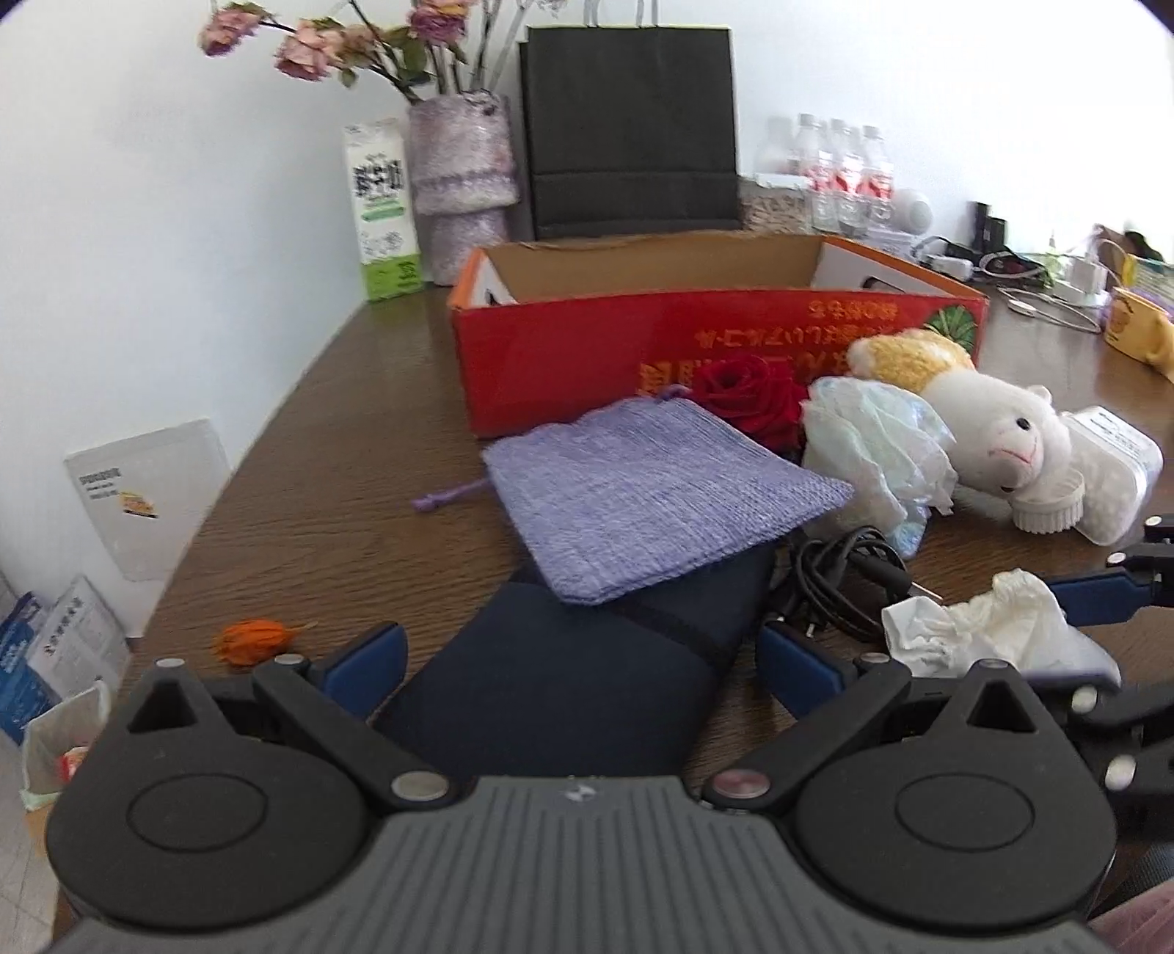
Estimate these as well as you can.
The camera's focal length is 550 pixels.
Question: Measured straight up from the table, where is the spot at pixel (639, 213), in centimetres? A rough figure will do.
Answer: Approximately 7 centimeters

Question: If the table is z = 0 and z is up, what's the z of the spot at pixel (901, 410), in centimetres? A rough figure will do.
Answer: Approximately 6 centimeters

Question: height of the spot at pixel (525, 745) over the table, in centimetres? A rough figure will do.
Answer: Approximately 3 centimeters

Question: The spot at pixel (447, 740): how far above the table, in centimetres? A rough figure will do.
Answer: Approximately 3 centimeters

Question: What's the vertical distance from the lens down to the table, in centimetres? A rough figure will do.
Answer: Approximately 14 centimeters

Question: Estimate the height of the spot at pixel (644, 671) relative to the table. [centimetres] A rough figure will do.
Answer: Approximately 3 centimeters

